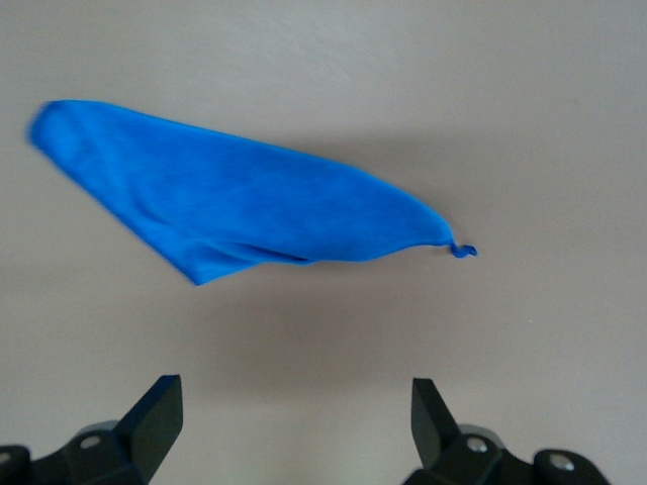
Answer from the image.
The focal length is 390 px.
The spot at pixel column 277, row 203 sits 0.371 m from the camera.
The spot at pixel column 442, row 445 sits 0.112 m from the camera.
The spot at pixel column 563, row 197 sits 0.381 m from the camera.
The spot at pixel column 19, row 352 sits 0.430 m from the camera.
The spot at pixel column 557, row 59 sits 0.338 m from the camera.
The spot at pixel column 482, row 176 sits 0.373 m from the camera.
